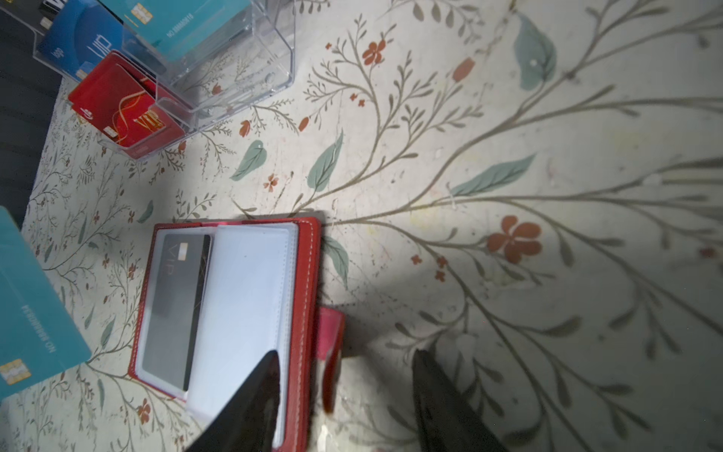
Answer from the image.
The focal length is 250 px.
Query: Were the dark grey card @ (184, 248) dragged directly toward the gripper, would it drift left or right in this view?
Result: right
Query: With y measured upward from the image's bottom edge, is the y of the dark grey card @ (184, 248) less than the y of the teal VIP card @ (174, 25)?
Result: yes
